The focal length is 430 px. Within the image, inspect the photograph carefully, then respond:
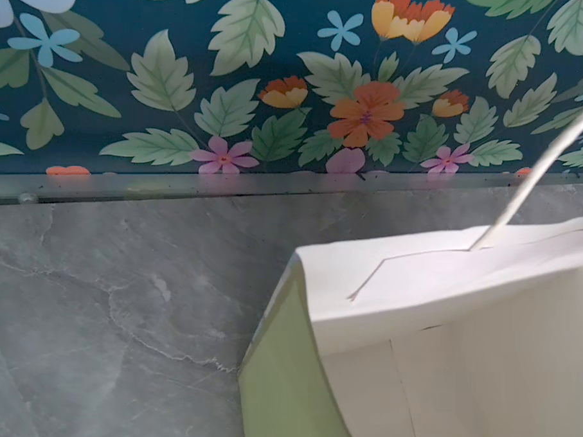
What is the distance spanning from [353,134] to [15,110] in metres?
0.262

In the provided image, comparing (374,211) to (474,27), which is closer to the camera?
(474,27)

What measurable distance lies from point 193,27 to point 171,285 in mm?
187

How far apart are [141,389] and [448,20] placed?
34.5cm

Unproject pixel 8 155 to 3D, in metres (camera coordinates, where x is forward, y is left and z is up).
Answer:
(0.394, 0.219, 0.045)

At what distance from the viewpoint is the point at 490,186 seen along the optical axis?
483 millimetres

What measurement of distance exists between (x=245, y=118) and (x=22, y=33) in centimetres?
15.1

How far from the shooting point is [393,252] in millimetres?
131

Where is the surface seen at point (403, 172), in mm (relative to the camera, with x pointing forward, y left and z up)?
(487, -131, 49)

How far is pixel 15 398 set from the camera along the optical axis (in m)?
0.332

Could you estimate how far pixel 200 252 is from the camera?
1.292ft

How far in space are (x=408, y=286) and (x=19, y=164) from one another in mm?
361

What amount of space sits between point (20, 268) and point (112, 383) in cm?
10.9

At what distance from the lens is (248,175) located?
1.474ft

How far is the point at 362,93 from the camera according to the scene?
0.371m

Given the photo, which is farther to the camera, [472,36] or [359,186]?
[359,186]

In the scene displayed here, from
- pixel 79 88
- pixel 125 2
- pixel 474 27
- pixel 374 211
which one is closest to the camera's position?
pixel 125 2

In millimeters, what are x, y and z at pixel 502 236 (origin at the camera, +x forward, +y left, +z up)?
(137, -72, -6)

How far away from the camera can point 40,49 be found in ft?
1.020

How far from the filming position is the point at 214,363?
1.176 ft

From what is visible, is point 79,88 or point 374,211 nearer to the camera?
point 79,88

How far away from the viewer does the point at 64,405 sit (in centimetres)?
33.3

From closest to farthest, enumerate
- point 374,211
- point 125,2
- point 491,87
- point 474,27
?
point 125,2 → point 474,27 → point 491,87 → point 374,211
